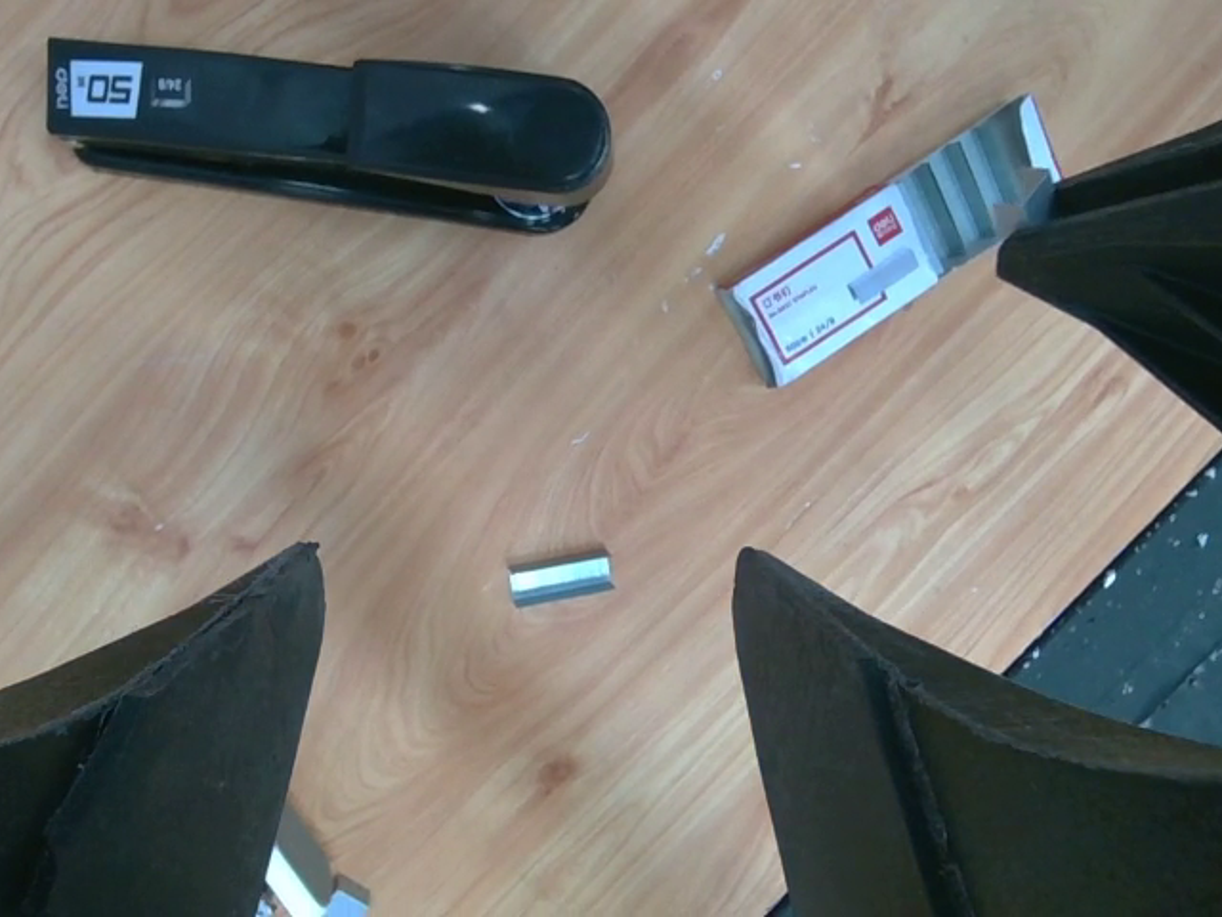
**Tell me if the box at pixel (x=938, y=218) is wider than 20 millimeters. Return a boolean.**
true

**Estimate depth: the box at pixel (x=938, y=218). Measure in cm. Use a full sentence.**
The distance from the camera to the box at pixel (x=938, y=218) is 27.9 centimeters.

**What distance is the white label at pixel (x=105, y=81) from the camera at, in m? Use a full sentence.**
From the viewpoint of this photo, the white label at pixel (x=105, y=81) is 0.204 meters away.

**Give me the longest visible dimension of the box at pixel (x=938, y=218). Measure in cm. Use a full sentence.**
Physically, the box at pixel (x=938, y=218) is about 12.6 centimeters in length.

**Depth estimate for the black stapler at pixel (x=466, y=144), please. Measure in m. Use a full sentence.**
In camera coordinates, the black stapler at pixel (x=466, y=144) has a depth of 0.196 meters.

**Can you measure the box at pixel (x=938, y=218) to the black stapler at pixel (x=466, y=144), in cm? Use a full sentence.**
The actual distance between the box at pixel (x=938, y=218) and the black stapler at pixel (x=466, y=144) is close to 17.5 centimeters.

